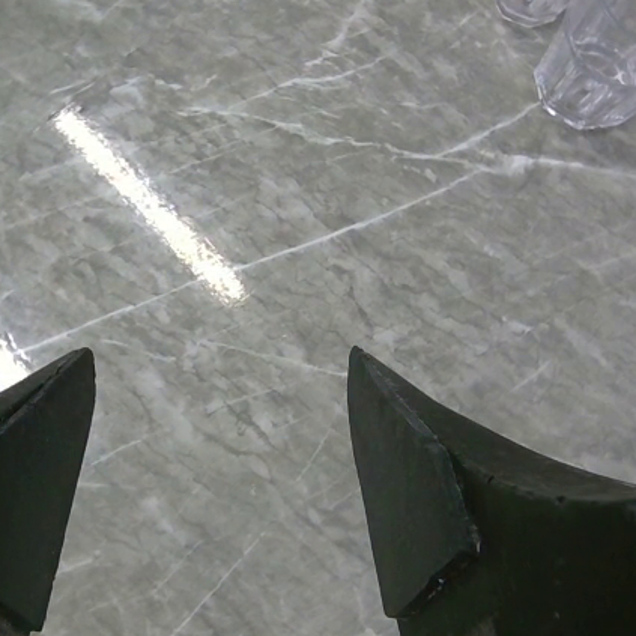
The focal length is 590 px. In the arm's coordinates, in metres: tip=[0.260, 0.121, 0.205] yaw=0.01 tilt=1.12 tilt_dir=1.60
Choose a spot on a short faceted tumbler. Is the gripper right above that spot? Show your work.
Short faceted tumbler: pixel (633, 38)
Going straight down, the gripper lands at: (246, 407)
Error right in the picture: about 0.246 m
Error up in the picture: about 0.230 m
Picture right, in the arm's axes = (cos(yaw), sin(yaw)) = (cos(0.01), sin(0.01)) = (1.000, 0.010)
Picture up, in the arm's axes = (-sin(yaw), cos(yaw)) = (-0.010, 1.000)
Move = error right * picture right + error up * picture up = 0.246 * (1.000, 0.010) + 0.230 * (-0.010, 1.000) = (0.244, 0.232) m
Target = tip + move = (0.260, 0.121) + (0.244, 0.232) = (0.504, 0.353) m
Length of the move = sqrt(0.244^2 + 0.232^2) = 0.337 m
Lined up (within 0.02 m)? 0.337 >= 0.02, so no
